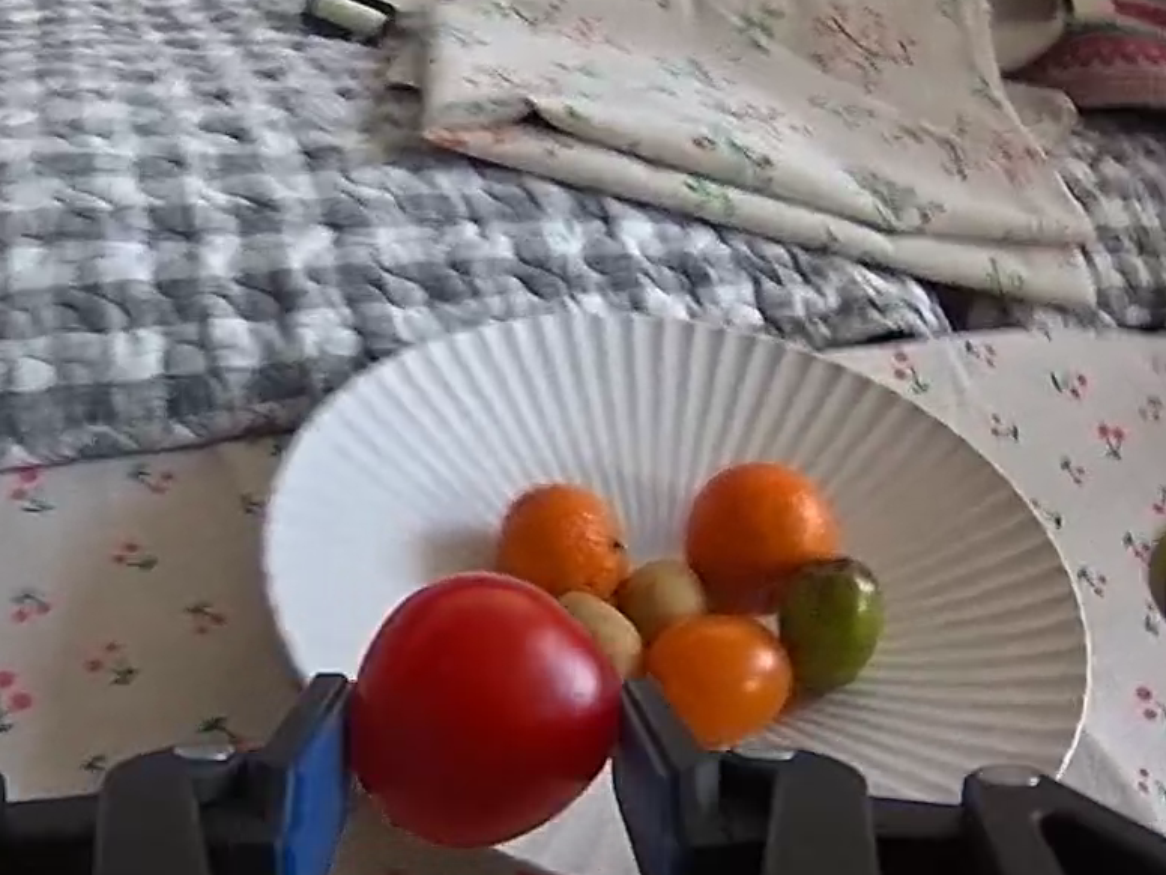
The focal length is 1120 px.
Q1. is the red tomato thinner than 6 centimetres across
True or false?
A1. true

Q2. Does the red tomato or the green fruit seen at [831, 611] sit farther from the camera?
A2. the green fruit

